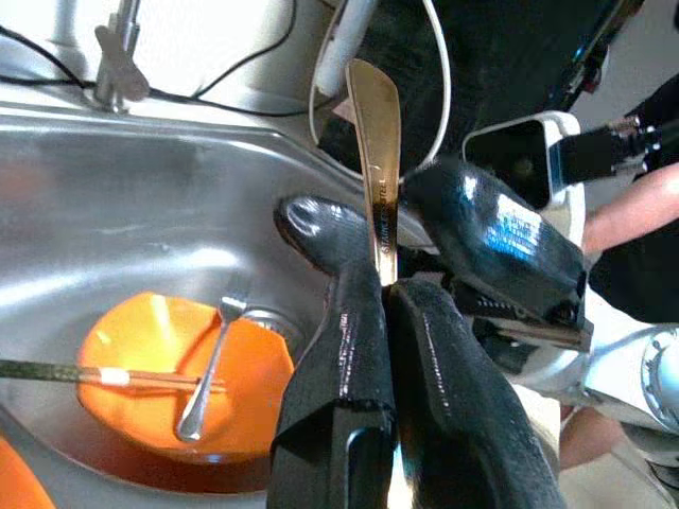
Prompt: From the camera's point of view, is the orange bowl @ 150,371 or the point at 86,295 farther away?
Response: The point at 86,295 is the farther one.

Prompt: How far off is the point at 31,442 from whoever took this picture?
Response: That's 157 millimetres.

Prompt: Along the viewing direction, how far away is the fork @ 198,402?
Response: Roughly 394 millimetres.

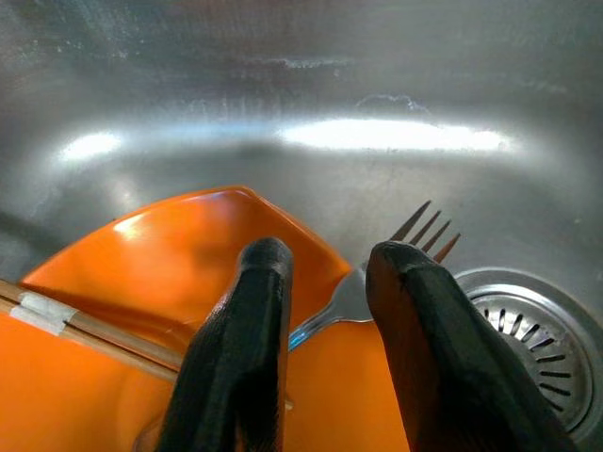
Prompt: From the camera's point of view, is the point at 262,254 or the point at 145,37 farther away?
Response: The point at 145,37 is the farther one.

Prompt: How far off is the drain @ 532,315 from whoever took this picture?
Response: That's 224 millimetres.

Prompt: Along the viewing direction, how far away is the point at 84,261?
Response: Roughly 210 millimetres.

